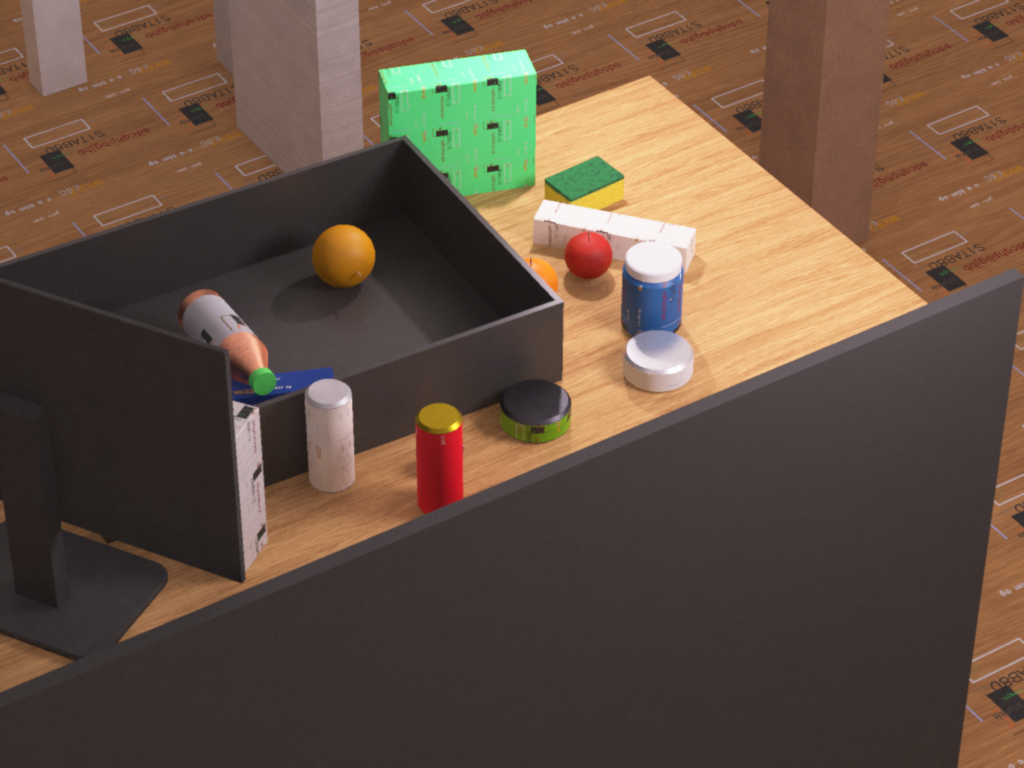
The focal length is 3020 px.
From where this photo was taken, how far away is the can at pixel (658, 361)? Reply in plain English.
Close to 11.9ft.
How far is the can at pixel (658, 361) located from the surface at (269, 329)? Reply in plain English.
That's roughly 1.6ft.
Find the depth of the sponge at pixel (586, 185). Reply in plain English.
Estimated at 12.8ft.
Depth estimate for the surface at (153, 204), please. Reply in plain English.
Roughly 17.7ft from the viewpoint.
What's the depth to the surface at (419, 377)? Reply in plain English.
It's about 11.6ft away.
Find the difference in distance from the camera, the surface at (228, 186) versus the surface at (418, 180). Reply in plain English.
5.3ft, approximately.
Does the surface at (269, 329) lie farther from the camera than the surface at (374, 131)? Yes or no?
No.
